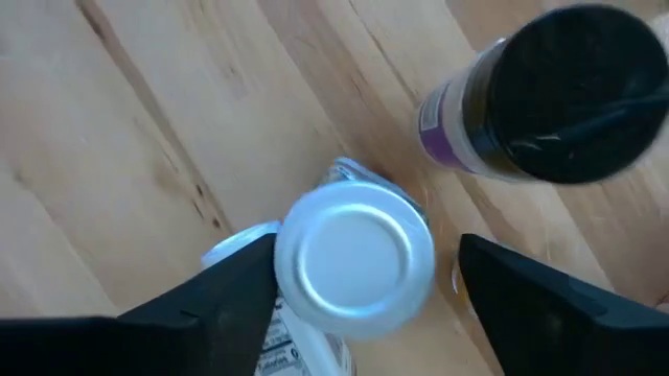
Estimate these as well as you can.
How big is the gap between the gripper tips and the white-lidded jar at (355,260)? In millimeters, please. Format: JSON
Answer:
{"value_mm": 21}
